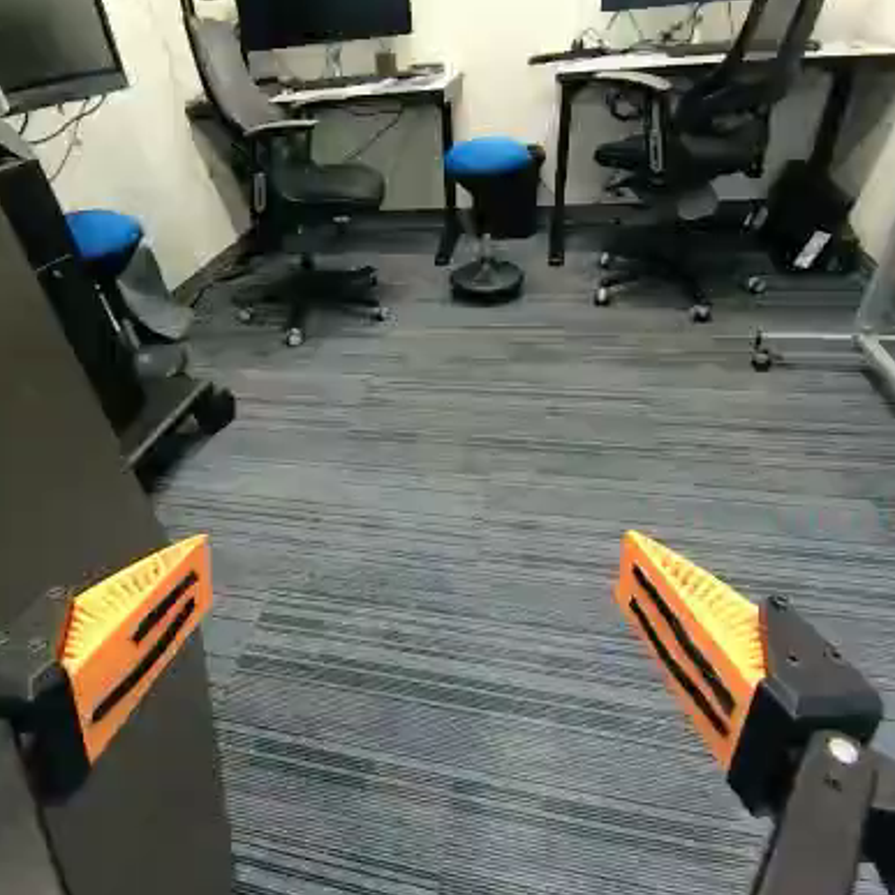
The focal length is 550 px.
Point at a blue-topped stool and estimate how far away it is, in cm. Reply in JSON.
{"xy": [500, 169], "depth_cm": 197.2}
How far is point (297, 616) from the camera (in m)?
1.189
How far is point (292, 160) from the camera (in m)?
2.216
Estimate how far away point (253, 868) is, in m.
0.838
